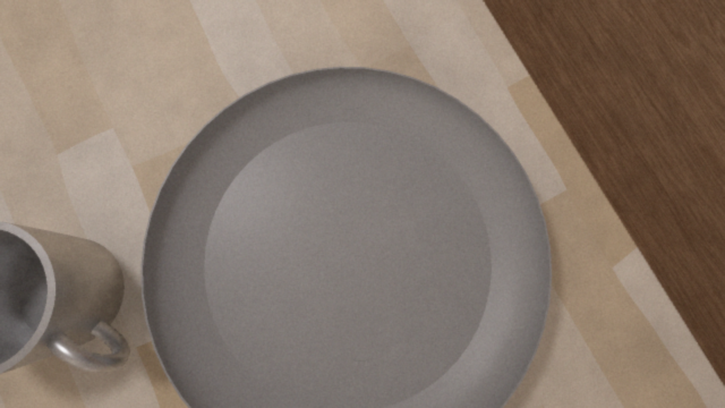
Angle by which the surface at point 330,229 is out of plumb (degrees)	90
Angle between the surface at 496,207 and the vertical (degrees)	63
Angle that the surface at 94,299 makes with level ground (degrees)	87
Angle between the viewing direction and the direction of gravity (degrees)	9
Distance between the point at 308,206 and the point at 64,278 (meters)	0.149
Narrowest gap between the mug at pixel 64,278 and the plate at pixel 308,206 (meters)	0.017
